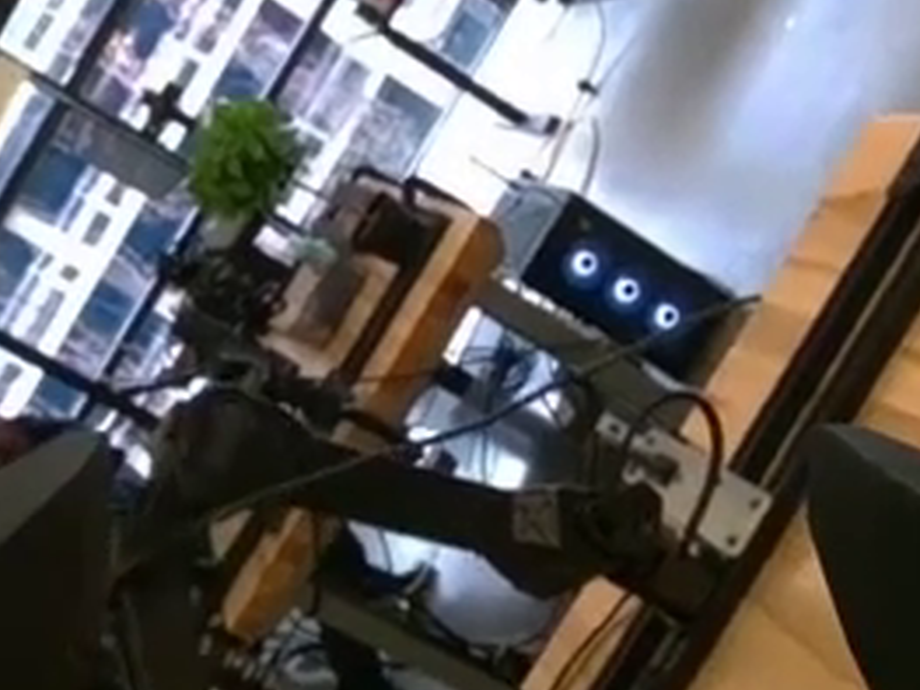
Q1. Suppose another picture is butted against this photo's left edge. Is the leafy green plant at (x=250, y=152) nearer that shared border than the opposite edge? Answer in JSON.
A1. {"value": "yes"}

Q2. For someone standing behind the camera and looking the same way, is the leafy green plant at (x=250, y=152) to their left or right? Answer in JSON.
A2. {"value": "left"}

